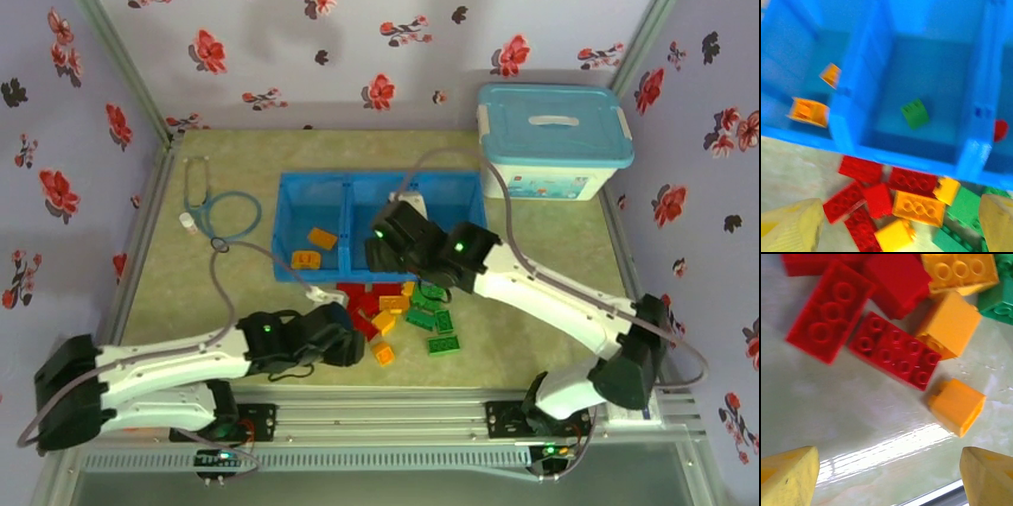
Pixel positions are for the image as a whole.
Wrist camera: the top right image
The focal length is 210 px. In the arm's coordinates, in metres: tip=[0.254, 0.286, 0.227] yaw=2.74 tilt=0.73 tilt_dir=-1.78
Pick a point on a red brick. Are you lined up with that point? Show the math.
Red brick: at (999, 129)
Where the gripper would land if lowered vertically: (925, 191)
Offset right in the picture ~ 0.103 m
Offset up in the picture ~ 0.078 m
Picture right, in the arm's axes = (cos(yaw), sin(yaw)) = (cos(2.74), sin(2.74)) = (-0.920, 0.391)
Picture up, in the arm's axes = (-sin(yaw), cos(yaw)) = (-0.391, -0.920)
Move = offset right * picture right + offset up * picture up = 0.103 * (-0.920, 0.391) + 0.078 * (-0.391, -0.920) = (-0.125, -0.031) m
Target = tip + move = (0.254, 0.286) + (-0.125, -0.031) = (0.129, 0.255) m
Length of the move = sqrt((-0.125)**2 + (-0.031)**2) = 0.129 m
Lined up (within 0.02 m)? 0.129 >= 0.02, so no
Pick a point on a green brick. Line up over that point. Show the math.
Green brick: at (914, 114)
Where the gripper would land if lowered vertically: (925, 191)
Offset right in the picture ~ -0.009 m
Offset up in the picture ~ 0.108 m
Picture right, in the arm's axes = (cos(yaw), sin(yaw)) = (cos(2.74), sin(2.74)) = (-0.920, 0.391)
Picture up, in the arm's axes = (-sin(yaw), cos(yaw)) = (-0.391, -0.920)
Move = offset right * picture right + offset up * picture up = -0.009 * (-0.920, 0.391) + 0.108 * (-0.391, -0.920) = (-0.034, -0.103) m
Target = tip + move = (0.254, 0.286) + (-0.034, -0.103) = (0.220, 0.183) m
Length of the move = sqrt((-0.034)**2 + (-0.103)**2) = 0.108 m
Already lined up (within 0.02 m)? 0.108 >= 0.02, so no
